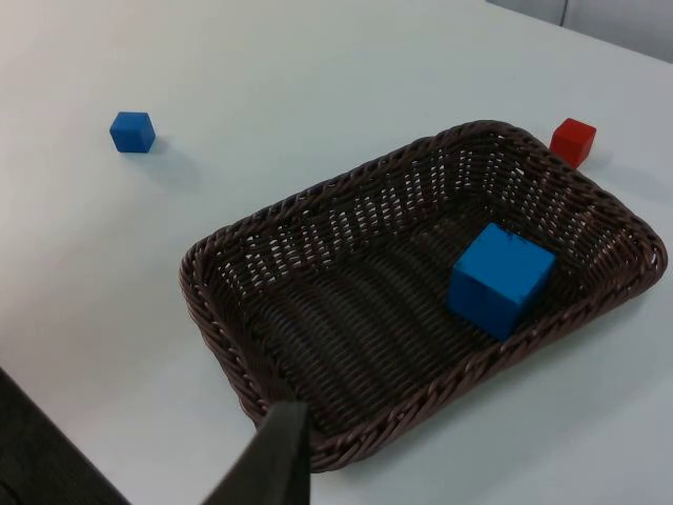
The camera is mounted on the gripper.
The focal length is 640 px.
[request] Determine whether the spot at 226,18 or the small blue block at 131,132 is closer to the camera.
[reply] The small blue block at 131,132.
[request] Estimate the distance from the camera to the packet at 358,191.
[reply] There isn't a packet in this view.
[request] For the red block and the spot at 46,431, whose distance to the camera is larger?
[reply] The red block.
